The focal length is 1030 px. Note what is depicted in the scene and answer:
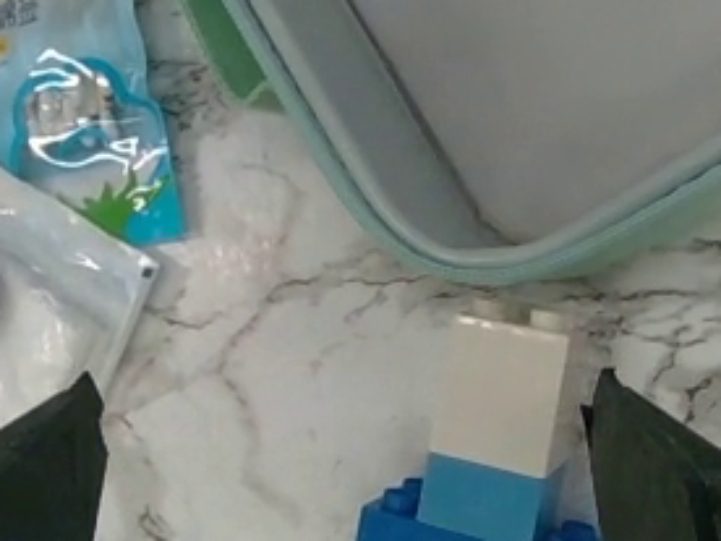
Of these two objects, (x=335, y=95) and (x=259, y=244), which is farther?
(x=259, y=244)

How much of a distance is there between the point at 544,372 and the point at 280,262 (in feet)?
0.331

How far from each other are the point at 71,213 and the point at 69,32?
59 mm

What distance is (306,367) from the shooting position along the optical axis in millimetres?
323

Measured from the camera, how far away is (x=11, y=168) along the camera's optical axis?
1.152 ft

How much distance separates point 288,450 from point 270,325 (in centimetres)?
4.0

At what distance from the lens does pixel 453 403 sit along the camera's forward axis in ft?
0.891

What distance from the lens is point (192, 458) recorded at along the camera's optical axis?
33.8 cm

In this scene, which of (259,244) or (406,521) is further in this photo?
(259,244)

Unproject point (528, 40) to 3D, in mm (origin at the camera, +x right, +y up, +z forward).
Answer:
(49, 67, 296)

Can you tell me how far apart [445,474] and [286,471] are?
2.78 inches

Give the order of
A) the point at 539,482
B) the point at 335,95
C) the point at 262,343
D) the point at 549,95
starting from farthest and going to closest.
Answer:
1. the point at 262,343
2. the point at 549,95
3. the point at 539,482
4. the point at 335,95

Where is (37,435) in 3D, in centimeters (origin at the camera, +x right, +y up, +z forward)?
(-3.9, -2.0, 12.6)

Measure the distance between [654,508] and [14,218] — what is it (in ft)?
0.909

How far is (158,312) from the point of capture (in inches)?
13.51

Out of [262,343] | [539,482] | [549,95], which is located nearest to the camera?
[539,482]

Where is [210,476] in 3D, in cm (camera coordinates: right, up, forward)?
(-4.9, -6.7, 33.5)

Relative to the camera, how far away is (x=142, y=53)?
0.331m

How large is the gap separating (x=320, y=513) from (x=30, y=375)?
0.344ft

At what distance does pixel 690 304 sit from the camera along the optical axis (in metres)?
0.279

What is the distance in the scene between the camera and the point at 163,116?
1.090 feet

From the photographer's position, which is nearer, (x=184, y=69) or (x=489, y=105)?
(x=489, y=105)

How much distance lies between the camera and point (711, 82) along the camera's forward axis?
275 mm
